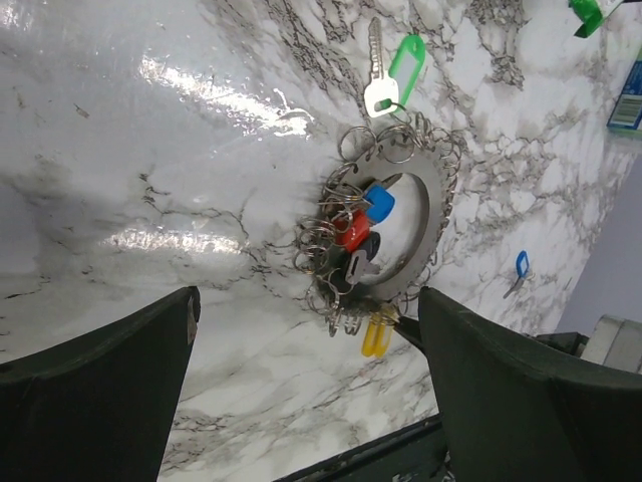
How far does the point at (x=27, y=394) lie from the point of view of this shot? (in centimeters)
6.4 cm, roughly.
How far does the point at (x=484, y=449) lie from the point of view of this shot? (in centimeters)
9.1 cm, roughly.
How far does the point at (x=553, y=275) lie from the point of view of this shot? (in centimeters)
64.7 cm, roughly.
How far does the point at (x=202, y=59) lie from the point of view of this shot? (in centimeters)
16.6 cm, roughly.
How far does the point at (x=431, y=280) lie from the point of view of this shot? (in centimeters)
37.2 cm, roughly.
How far does the point at (x=461, y=246) lie from the point of view of this shot? (in centimeters)
38.8 cm, roughly.
